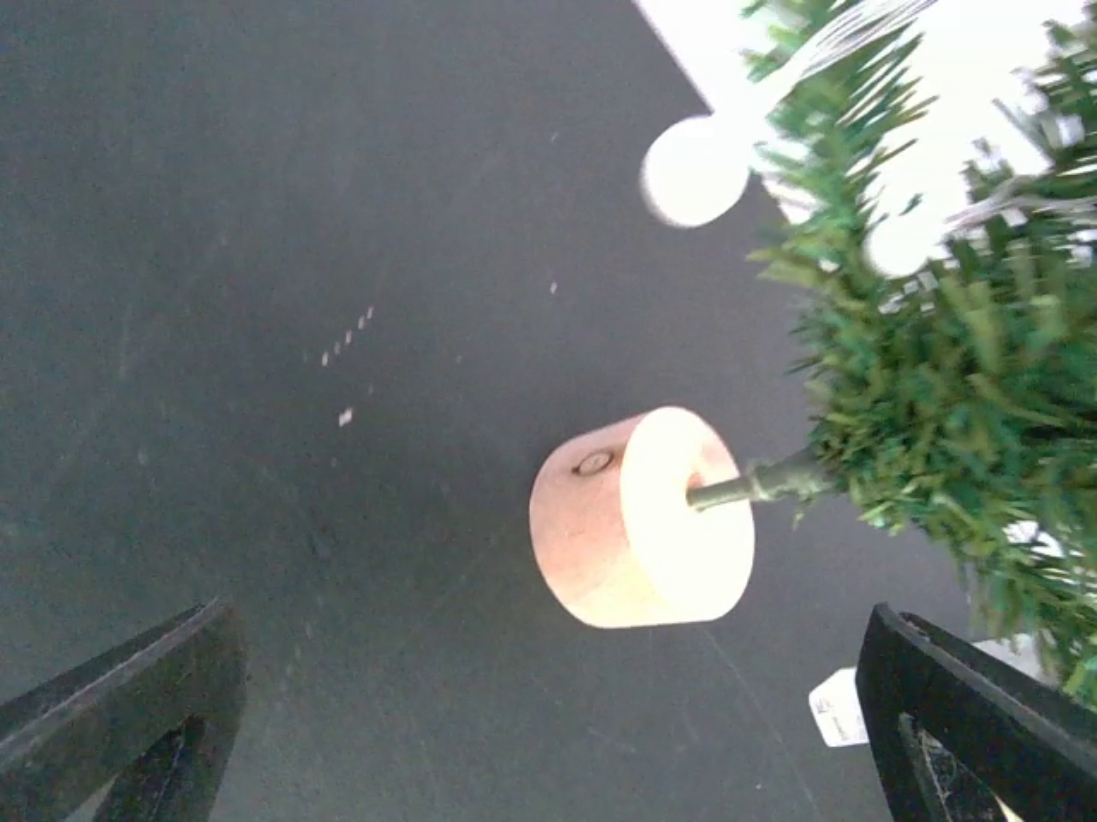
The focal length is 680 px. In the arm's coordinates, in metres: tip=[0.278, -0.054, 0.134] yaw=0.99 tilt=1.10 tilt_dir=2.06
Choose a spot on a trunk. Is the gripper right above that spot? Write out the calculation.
Trunk: pixel (797, 475)
Going straight down, the gripper lands at: (242, 684)
Gap right in the picture ≈ 0.131 m
Gap up in the picture ≈ 0.067 m
Picture right, in the arm's axes = (cos(yaw), sin(yaw)) = (cos(0.99), sin(0.99)) = (0.549, 0.836)
Picture up, in the arm's axes = (-sin(yaw), cos(yaw)) = (-0.836, 0.549)
Move = gap right × picture right + gap up × picture up = 0.131 × (0.549, 0.836) + 0.067 × (-0.836, 0.549) = (0.016, 0.146) m
Target = tip + move = (0.278, -0.054) + (0.016, 0.146) = (0.294, 0.092) m
Length of the move = √(0.016² + 0.146²) = 0.147 m
Lined up (within 0.02 m)? 0.147 ≥ 0.02, so no
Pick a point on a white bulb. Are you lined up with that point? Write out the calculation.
White bulb: pixel (695, 175)
Going straight down, the gripper lands at: (242, 684)
Gap right in the picture ≈ 0.004 m
Gap up in the picture ≈ 0.072 m
Picture right, in the arm's axes = (cos(yaw), sin(yaw)) = (cos(0.99), sin(0.99)) = (0.549, 0.836)
Picture up, in the arm's axes = (-sin(yaw), cos(yaw)) = (-0.836, 0.549)
Move = gap right × picture right + gap up × picture up = 0.004 × (0.549, 0.836) + 0.072 × (-0.836, 0.549) = (-0.058, 0.043) m
Target = tip + move = (0.278, -0.054) + (-0.058, 0.043) = (0.220, -0.011) m
Length of the move = √((-0.058)² + 0.043²) = 0.072 m
Lined up (within 0.02 m)? 0.072 ≥ 0.02, so no
